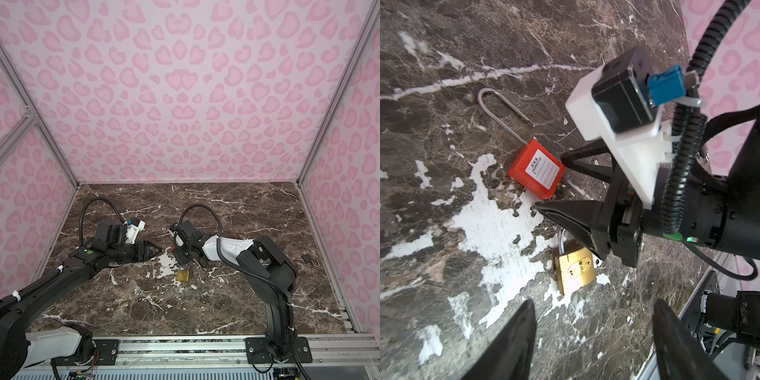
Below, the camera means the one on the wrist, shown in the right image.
so is the brass padlock located at [576, 271] left of the tool tip or what
Yes or no?
Yes
How far does the arm still need to advance before the fingertips are even with the brass padlock located at [576, 271]?
4.4 inches
